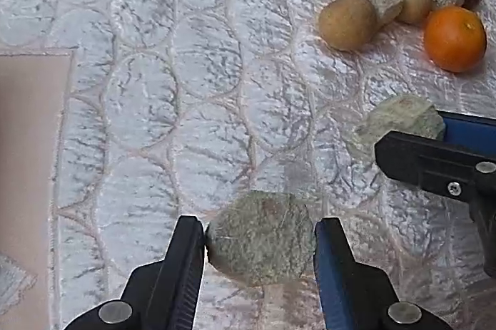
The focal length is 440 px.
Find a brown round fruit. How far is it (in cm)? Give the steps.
Position in the image: (347, 23)
Endpoints: (331, 2), (366, 43)
Size in the image = √((366 − 331)² + (43 − 2)²) = 54 px
True size ≈ 2.4 cm
Depth = focal length × true size ÷ size in the image = 440 × 2.4 ÷ 54 = 19.6 cm
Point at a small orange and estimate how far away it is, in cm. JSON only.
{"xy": [454, 30], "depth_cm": 19.6}
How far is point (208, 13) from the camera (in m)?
0.197
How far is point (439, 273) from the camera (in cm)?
16.5
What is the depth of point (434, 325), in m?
0.073
